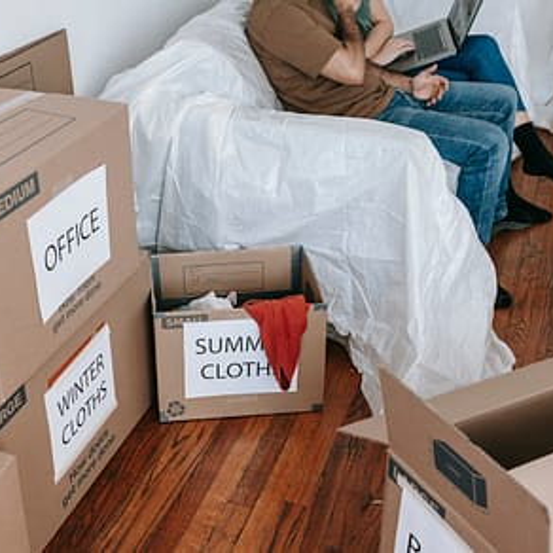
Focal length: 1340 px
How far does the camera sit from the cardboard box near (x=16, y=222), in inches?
Roughly 100.1 in

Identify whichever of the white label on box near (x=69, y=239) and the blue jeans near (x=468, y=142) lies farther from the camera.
The blue jeans

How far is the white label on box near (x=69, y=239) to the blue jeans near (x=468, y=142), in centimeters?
Roughly 143.2 cm

